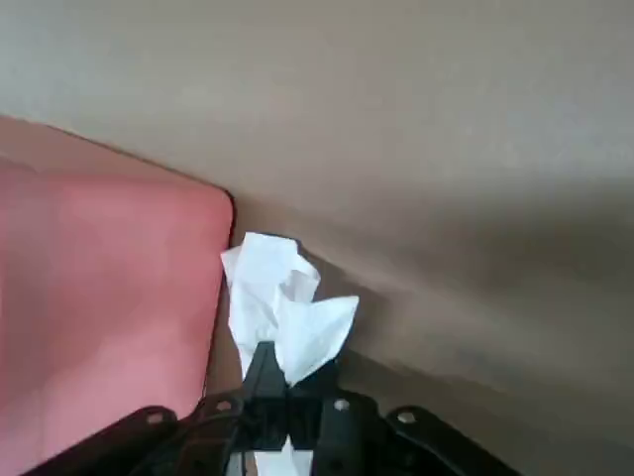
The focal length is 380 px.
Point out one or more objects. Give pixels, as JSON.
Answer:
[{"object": "tissue", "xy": [282, 307]}]

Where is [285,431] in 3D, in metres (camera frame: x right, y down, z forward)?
(-0.011, 0.058, 0.117)

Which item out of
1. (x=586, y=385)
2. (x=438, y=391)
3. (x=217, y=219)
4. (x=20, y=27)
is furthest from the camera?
(x=20, y=27)

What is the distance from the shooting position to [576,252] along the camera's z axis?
119 millimetres

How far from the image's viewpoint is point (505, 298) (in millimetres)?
131

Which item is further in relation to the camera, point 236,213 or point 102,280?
point 236,213

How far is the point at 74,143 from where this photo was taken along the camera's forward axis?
21.4 cm

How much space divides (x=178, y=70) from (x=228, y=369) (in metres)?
0.163

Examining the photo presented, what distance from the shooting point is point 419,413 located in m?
0.100

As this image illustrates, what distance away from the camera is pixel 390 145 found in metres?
0.147

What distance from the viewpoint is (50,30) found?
27.0 centimetres

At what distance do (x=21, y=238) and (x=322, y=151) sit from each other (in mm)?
109

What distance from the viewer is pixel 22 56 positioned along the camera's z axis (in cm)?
29.5

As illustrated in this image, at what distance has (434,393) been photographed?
0.148 metres

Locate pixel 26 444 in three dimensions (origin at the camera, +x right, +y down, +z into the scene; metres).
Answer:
(-0.100, 0.069, 0.130)

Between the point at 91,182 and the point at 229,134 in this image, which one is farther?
the point at 229,134

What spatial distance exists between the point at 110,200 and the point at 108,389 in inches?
3.09

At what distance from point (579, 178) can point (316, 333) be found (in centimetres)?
9.8
